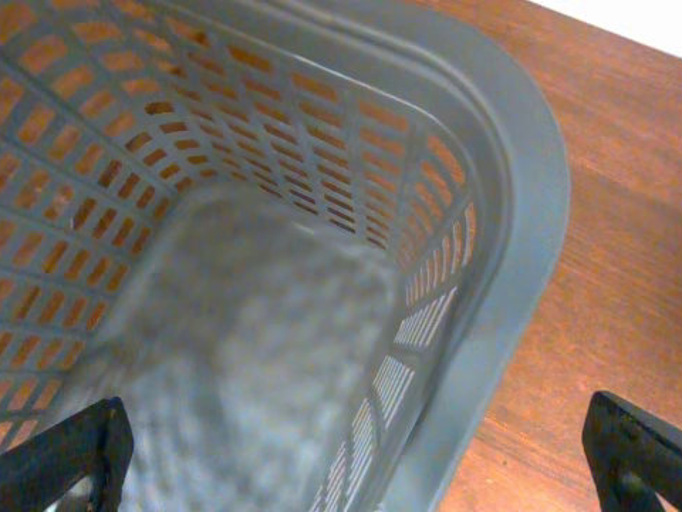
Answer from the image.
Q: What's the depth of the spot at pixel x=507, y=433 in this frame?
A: 38.6 cm
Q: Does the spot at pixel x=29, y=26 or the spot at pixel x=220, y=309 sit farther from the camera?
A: the spot at pixel x=220, y=309
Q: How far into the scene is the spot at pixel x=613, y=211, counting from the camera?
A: 41.7 cm
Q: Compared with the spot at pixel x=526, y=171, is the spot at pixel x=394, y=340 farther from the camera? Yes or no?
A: yes
